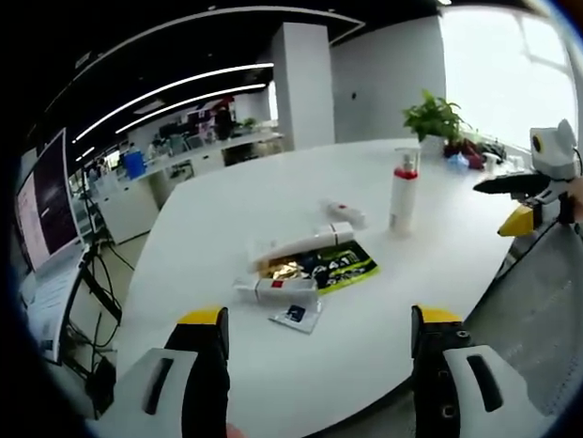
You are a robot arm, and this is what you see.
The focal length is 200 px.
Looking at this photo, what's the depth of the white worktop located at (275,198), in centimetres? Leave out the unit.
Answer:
58
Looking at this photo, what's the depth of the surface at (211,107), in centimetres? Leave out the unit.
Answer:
450
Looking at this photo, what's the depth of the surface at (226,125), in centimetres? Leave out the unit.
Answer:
362
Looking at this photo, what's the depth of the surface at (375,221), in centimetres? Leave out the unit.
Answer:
40
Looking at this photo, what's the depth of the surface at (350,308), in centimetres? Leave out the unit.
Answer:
24
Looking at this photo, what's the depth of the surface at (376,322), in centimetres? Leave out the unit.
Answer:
21
